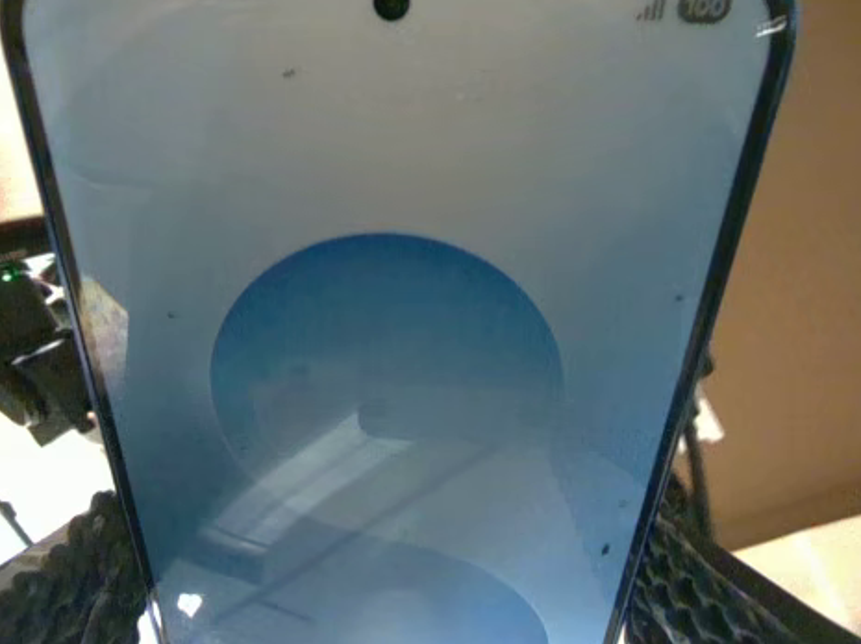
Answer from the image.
distance camera to the phone at (x=399, y=185) = 6 centimetres
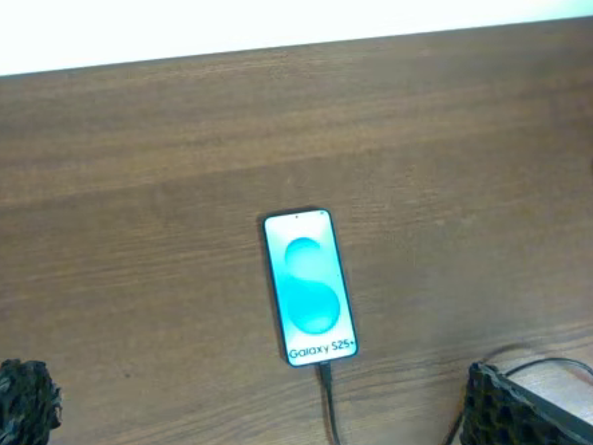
distance camera to the phone at (x=312, y=300) = 46 centimetres
